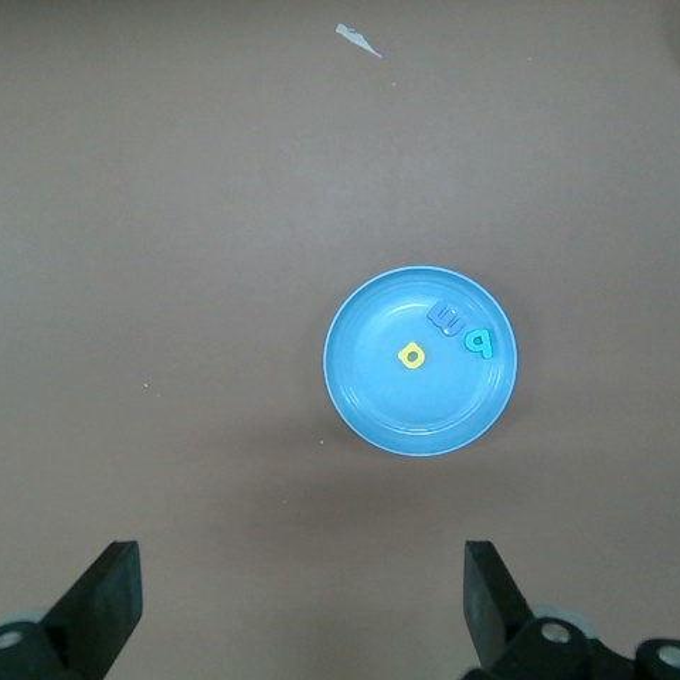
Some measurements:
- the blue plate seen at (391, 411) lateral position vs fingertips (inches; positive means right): 2.6
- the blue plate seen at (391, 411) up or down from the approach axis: down
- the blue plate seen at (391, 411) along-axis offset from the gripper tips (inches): 16.5
